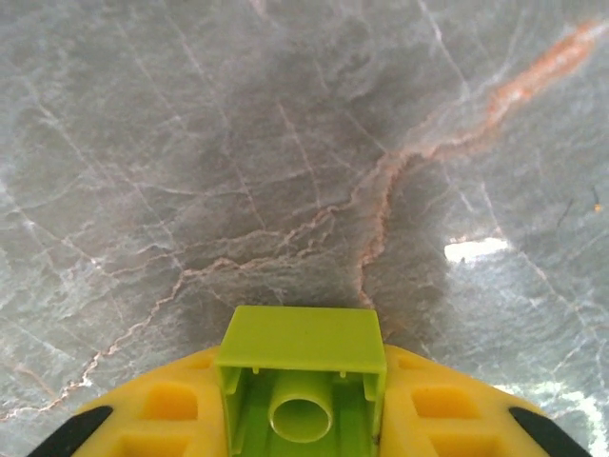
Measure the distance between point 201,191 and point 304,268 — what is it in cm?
2.9

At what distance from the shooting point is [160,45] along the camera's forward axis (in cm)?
7.1

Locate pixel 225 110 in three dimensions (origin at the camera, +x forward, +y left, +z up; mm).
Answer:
(75, 17, 23)

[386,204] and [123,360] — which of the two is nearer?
[386,204]

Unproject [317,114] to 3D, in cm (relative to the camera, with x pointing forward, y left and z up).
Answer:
(7.4, -0.2, 2.2)

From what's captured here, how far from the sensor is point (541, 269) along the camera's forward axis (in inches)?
3.23

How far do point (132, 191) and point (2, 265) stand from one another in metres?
0.04

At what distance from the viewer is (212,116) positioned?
7.5 cm

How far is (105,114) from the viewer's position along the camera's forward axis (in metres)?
0.08

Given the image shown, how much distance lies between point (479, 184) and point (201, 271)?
0.07 meters

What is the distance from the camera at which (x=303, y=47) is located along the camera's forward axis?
0.07m

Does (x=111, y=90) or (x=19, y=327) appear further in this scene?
(x=19, y=327)

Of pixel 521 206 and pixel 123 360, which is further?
pixel 123 360

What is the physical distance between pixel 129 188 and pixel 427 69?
67 mm

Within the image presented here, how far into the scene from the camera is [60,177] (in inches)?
3.25

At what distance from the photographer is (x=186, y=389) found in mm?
69

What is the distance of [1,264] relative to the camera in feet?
0.30

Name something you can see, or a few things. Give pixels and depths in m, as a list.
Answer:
- grey marbled counter (285, 143): 0.076 m
- small light green plastic brick (300, 352): 0.074 m
